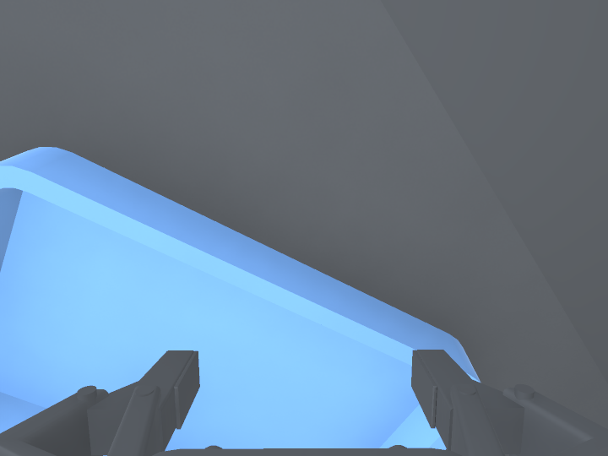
> Please compute the straight-line distance between the tray at pixel 158,303 and the spot at pixel 312,175.
1. 15.9 inches
2. 7.5 inches
3. 3.5 inches
3
> Please compute the straight-line distance between the spot at pixel 529,365 and the spot at pixel 570,125.
1. 2.1 inches
2. 4.5 inches
3. 0.9 inches
4. 9.9 inches
2
> Please compute the straight-line distance between the spot at pixel 563,270 and the spot at pixel 89,374.
1. 17.3 inches
2. 4.4 inches
3. 34.2 inches
4. 8.7 inches
4
> Please compute the straight-line distance between the spot at pixel 587,365 and the spot at pixel 275,100.
1. 7.5 inches
2. 10.8 inches
1
